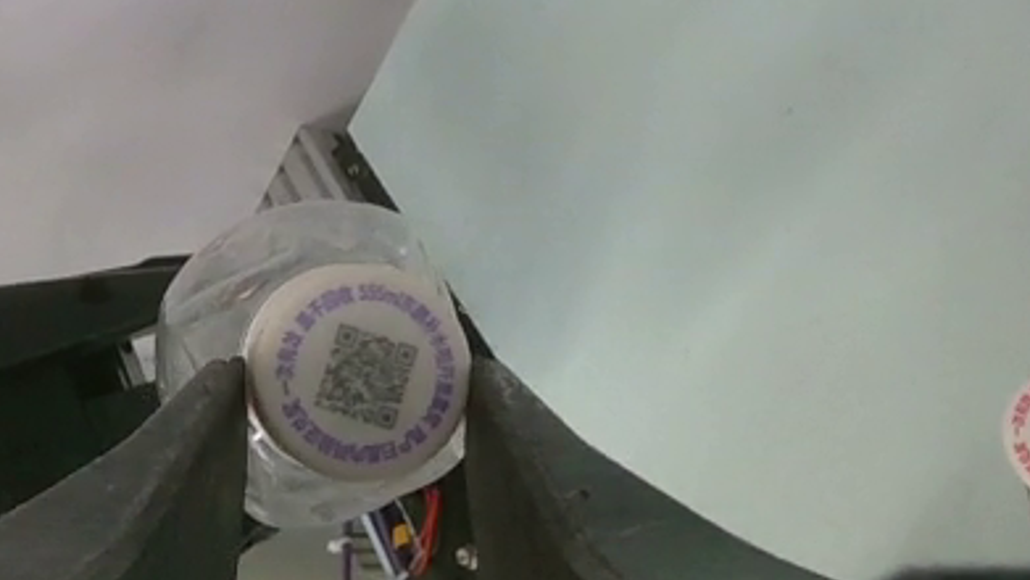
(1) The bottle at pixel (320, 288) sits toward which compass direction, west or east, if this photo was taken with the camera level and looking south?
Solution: east
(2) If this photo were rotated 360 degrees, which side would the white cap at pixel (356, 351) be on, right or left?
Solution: left
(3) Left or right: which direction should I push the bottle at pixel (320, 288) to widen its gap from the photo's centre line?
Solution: left
